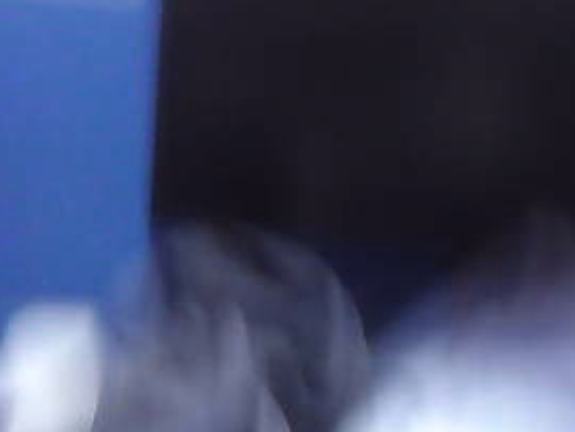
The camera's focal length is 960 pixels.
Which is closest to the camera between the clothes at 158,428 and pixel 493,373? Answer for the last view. the clothes at 158,428
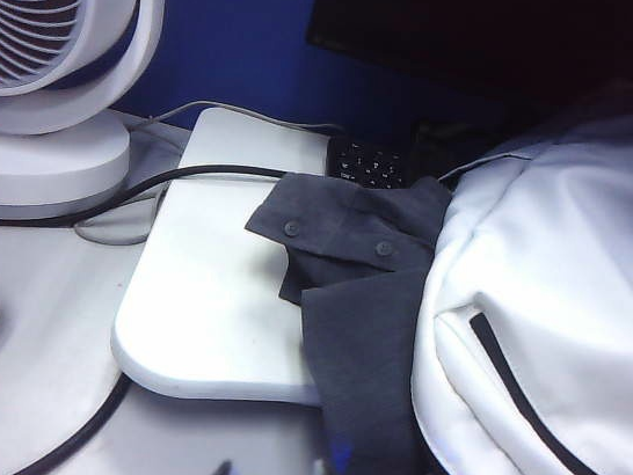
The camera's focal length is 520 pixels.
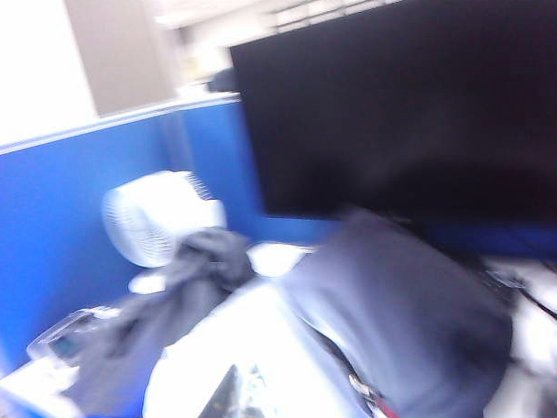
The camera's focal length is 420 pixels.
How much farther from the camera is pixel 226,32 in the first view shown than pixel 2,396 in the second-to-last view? 14.6 inches
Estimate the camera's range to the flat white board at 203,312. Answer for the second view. 14.3 inches
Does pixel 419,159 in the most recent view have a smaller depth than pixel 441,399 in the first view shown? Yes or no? no
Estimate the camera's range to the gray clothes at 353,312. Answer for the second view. 12.0 inches
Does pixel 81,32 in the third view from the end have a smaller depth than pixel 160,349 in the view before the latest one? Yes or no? no
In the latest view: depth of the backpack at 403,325 18.9 inches
